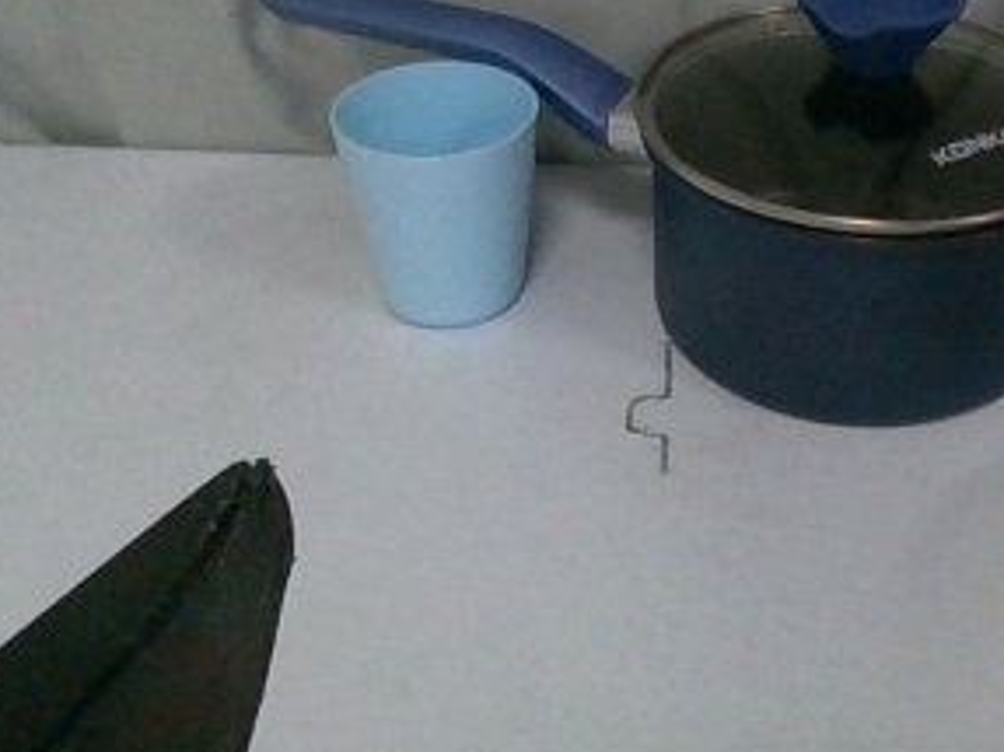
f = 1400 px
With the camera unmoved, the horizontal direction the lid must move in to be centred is left.
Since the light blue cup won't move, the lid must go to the left in the image to meet it.
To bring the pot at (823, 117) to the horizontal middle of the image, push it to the left.
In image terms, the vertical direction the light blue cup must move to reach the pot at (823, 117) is up.
